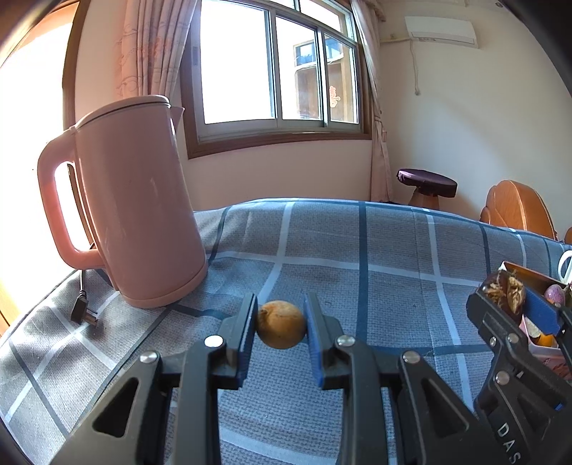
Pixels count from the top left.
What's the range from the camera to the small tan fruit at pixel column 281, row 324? 10 centimetres
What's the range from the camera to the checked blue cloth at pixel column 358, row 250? 26 centimetres
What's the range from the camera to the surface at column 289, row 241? 29 centimetres
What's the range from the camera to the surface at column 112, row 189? 16 centimetres
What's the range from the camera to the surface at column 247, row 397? 13 centimetres
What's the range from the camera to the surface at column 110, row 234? 18 centimetres
